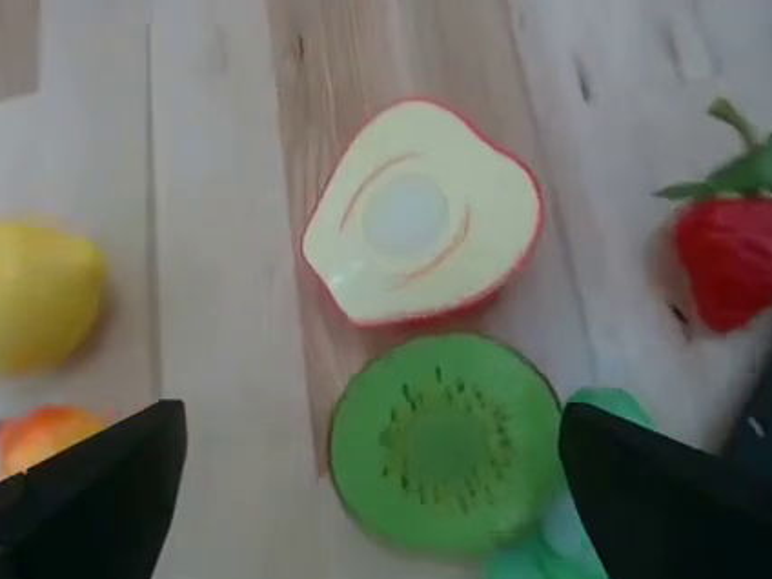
- If the end effector travels 2cm straight along where it's pointed, does it stop short of the strawberry near (758, 230)? Yes or no?
- Yes.
- Lateral offset direction of the strawberry near (758, 230) relative to the TCP: left or right? Reply in plain English.
- Easy: right.
- How much must you move, and which ways, to put your fingers on the orange-yellow fruit near (53, 428)? Reply in plain English.
- To get to the orange-yellow fruit near (53, 428): 7.9cm to the left, 2.3cm down and 3.7cm forward.
- Q: lateral offset of the yellow lemon near (10, 301) from the end effector's fingertips. Reply in plain English.
- That's 9.2cm to the left.
- Forward gap along the gripper's pointing direction between gripper tips and the yellow lemon near (10, 301)? Reply in plain English.
- Roughly 5.1cm.
